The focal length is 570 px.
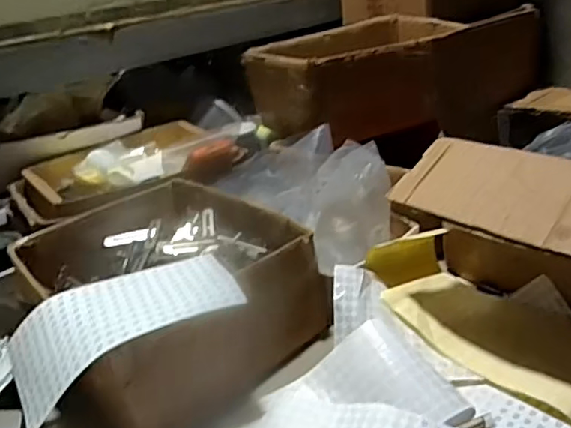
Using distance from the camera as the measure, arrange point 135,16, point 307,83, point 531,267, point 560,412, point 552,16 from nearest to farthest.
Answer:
point 560,412, point 531,267, point 307,83, point 135,16, point 552,16

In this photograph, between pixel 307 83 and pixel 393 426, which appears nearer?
pixel 393 426

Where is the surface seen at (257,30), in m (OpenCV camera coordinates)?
(-0.055, -0.363, 1.117)

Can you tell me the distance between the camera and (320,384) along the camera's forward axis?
0.572m

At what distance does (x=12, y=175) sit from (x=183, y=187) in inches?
12.23

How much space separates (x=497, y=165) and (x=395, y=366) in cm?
23.2

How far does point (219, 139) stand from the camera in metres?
0.897

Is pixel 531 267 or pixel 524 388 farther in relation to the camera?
pixel 531 267

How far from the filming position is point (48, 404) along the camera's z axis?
506 millimetres

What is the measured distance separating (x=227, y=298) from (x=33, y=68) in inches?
23.71

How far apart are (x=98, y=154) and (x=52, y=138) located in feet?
0.306

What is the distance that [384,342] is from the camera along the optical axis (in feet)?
1.900

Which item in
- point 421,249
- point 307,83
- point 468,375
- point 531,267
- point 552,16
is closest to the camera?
point 468,375

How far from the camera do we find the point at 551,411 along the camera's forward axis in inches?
20.18

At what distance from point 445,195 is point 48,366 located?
414 mm

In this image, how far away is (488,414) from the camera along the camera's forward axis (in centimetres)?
52.4

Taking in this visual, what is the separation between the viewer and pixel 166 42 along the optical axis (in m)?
1.018

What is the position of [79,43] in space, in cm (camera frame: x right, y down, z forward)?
(-33.6, -28.1, 94.7)

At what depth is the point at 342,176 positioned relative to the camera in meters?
0.681

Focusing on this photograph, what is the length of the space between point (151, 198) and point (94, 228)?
88 mm

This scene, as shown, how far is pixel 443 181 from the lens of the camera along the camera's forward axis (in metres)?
0.603

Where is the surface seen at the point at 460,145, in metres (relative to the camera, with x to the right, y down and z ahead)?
(0.196, -0.077, 0.622)

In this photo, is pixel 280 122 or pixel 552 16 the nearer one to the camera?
pixel 280 122
